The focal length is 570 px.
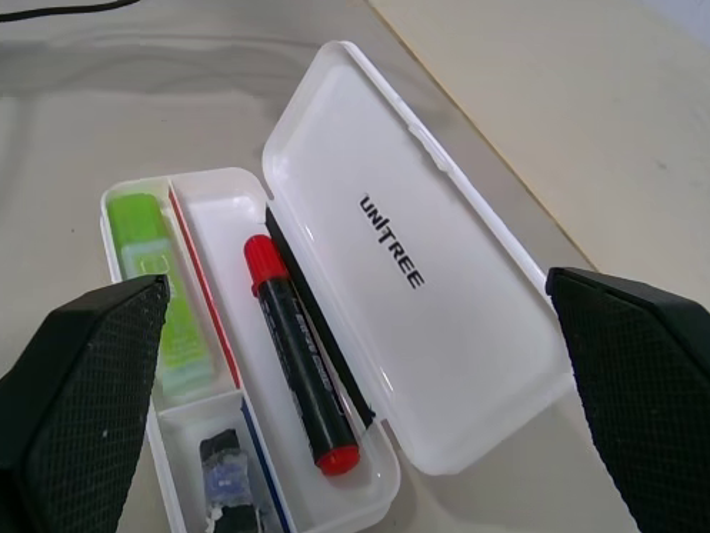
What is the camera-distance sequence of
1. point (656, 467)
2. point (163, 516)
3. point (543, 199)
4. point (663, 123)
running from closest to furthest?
point (656, 467), point (163, 516), point (543, 199), point (663, 123)

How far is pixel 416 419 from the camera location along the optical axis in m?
0.224

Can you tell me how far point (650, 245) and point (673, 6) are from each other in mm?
458

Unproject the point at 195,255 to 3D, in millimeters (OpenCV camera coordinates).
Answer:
(-80, -6, 275)

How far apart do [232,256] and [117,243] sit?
58 millimetres

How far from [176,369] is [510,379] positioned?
0.445 feet

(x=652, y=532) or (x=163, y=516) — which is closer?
(x=652, y=532)

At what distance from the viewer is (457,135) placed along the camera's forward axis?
0.422m

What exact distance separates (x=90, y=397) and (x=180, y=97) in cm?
34.8

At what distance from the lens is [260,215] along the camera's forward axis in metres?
0.315

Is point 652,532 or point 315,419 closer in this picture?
point 652,532

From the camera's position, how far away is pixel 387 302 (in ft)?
0.788

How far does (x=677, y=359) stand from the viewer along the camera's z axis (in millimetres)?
70

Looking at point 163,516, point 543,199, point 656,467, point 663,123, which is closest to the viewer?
point 656,467

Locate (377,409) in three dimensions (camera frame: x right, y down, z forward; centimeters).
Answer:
(0.9, 5.9, 23.7)

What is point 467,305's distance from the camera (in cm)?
20.9

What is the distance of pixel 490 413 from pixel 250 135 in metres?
0.246

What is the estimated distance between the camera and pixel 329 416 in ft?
0.735

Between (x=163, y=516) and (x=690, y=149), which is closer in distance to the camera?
(x=163, y=516)

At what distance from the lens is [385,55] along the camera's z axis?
48.5 cm

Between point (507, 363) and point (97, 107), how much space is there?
30.1cm

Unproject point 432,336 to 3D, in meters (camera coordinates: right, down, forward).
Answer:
(0.029, 0.027, 0.221)

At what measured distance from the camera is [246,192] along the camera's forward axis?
325mm
